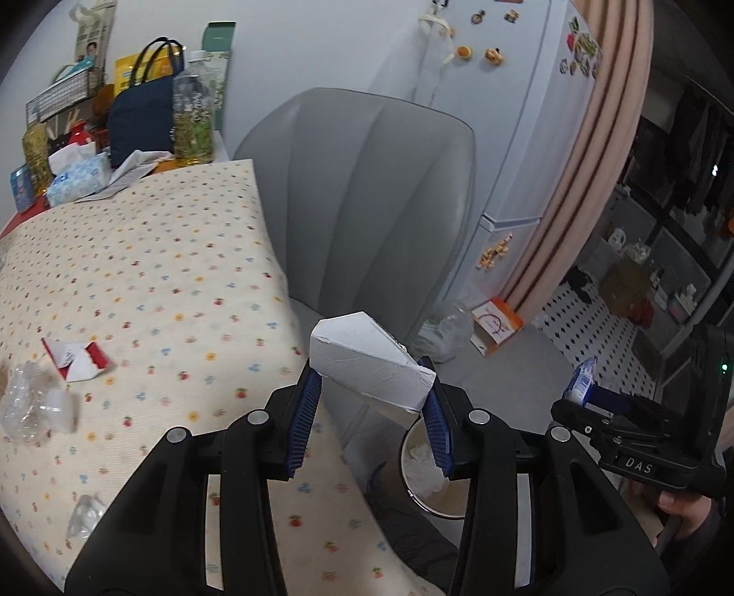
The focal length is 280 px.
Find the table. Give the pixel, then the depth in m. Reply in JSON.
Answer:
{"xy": [152, 275], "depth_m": 0.215}

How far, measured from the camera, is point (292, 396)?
0.087m

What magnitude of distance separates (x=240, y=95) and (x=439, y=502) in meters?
1.308

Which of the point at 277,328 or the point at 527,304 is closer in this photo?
the point at 277,328

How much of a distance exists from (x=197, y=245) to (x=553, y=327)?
5.860 feet

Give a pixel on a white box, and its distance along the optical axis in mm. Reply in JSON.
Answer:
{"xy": [372, 369], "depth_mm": 106}

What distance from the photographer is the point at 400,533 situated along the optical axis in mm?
259

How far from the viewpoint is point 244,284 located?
23.4 centimetres

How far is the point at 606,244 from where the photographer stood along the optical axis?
1.929 metres

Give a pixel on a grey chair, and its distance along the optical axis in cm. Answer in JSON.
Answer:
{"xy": [367, 193], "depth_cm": 46.9}

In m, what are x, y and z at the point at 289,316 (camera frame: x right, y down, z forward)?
(-0.066, 0.019, 0.234)

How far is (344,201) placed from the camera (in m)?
0.503

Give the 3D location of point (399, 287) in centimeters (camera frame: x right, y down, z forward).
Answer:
(5.1, -1.0, 43.3)

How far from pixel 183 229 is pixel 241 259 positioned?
0.102 m

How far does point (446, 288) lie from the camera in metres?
1.106

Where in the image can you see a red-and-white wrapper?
(76, 360)

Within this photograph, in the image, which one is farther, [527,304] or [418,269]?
[527,304]

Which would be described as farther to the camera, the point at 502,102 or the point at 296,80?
the point at 296,80

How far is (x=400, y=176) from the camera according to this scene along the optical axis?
42.5cm

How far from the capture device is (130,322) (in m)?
0.174

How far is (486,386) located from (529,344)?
1.409ft
